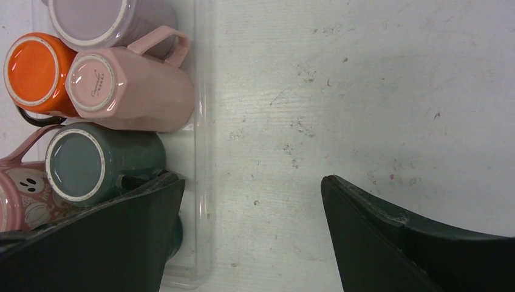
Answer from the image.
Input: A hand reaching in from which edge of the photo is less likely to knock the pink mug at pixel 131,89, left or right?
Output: right
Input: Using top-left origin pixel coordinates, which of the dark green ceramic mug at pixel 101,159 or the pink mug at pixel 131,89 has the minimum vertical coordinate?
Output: the pink mug
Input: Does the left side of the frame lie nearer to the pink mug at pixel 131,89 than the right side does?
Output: yes
